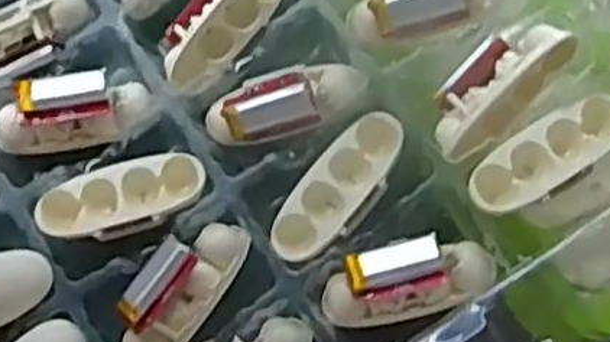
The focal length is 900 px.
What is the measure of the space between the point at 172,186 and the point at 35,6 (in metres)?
0.093

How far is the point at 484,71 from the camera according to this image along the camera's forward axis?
343 millimetres

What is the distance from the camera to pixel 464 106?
0.342 meters

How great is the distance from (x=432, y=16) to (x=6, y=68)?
0.566ft

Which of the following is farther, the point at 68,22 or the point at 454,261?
the point at 68,22

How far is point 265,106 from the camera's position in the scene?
0.345 meters

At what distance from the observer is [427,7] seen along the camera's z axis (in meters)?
0.347

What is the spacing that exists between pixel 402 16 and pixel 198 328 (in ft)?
0.469

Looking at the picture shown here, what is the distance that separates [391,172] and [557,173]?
6.1 cm

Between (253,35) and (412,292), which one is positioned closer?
(412,292)

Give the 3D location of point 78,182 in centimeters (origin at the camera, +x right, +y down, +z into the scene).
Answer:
(-8.7, 0.4, 34.7)

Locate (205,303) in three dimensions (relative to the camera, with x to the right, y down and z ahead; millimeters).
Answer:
(-38, 50, 343)

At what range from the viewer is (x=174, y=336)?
13.36 inches

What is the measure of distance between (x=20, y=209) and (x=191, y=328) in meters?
0.079

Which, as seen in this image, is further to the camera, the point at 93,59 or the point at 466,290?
the point at 93,59

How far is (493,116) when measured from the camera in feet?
1.098

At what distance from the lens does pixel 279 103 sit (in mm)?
344

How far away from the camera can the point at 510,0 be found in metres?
0.345

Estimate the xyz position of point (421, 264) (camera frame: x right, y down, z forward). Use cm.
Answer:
(4.2, 3.4, 32.6)

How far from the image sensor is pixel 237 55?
0.371 metres

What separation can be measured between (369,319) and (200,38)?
0.129m
